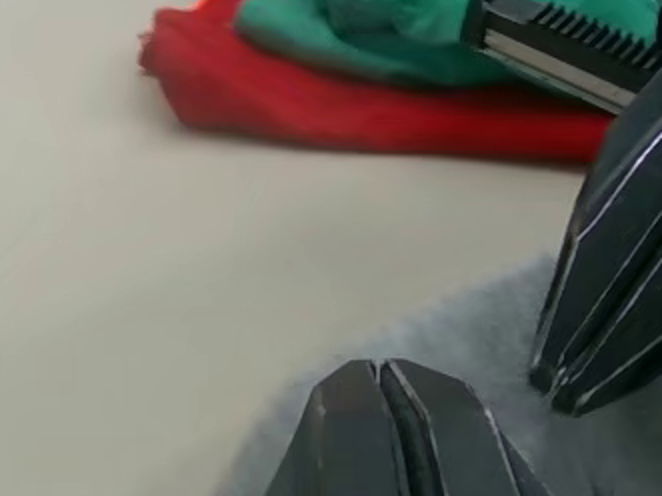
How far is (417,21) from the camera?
328 millimetres

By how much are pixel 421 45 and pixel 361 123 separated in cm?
5.0

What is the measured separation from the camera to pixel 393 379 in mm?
85

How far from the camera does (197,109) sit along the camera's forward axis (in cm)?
31.1

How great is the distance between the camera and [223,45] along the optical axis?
1.106ft

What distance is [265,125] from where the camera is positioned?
1.003 feet

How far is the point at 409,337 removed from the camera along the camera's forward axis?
12.2 centimetres

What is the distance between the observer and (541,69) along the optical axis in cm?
22.7

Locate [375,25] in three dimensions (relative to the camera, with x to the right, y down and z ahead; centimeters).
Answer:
(1.7, -9.1, 33.7)

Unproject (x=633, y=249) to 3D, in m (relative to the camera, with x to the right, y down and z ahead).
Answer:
(0.041, 0.000, 0.110)

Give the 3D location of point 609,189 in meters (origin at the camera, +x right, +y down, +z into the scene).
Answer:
(0.040, -0.008, 0.118)

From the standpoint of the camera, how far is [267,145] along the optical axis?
303 mm

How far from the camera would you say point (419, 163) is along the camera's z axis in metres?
0.302
